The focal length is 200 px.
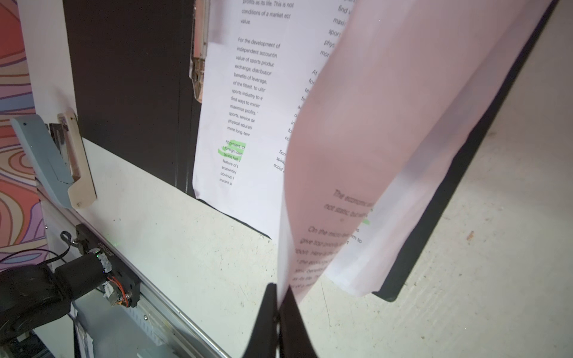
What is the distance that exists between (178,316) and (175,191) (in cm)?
21.0

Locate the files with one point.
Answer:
[372, 124]

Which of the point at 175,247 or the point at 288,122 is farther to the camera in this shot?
the point at 175,247

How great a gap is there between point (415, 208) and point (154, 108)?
282 millimetres

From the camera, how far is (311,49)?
0.15 meters

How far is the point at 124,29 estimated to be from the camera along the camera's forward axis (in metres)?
0.23

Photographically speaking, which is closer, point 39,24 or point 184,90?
point 184,90

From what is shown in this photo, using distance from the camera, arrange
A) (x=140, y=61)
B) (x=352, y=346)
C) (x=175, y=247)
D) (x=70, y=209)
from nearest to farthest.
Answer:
(x=352, y=346) < (x=140, y=61) < (x=175, y=247) < (x=70, y=209)

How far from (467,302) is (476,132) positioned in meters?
0.11

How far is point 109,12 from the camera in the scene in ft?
0.78

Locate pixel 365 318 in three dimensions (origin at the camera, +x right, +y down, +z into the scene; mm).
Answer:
(80, 118, 179)

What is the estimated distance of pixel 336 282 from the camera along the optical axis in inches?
7.16

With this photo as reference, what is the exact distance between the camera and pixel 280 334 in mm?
66

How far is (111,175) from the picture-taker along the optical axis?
324mm

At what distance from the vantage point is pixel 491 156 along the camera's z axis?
0.390 feet

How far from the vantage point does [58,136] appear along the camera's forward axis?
12.84 inches

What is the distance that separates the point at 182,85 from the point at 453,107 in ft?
0.76

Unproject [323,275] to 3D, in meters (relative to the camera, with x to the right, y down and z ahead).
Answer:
(0.045, 0.086, 0.189)
